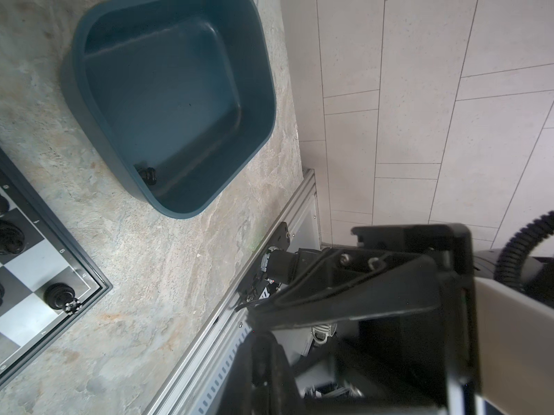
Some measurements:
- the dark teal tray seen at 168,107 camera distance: 26.7cm
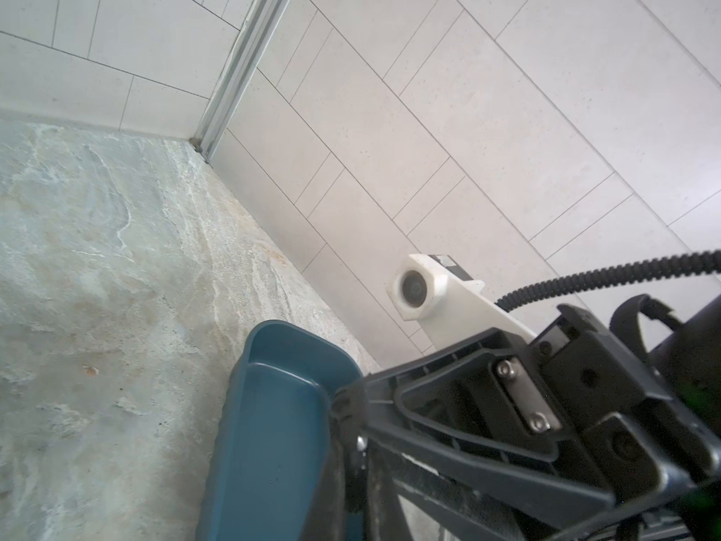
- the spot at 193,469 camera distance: 24.7cm
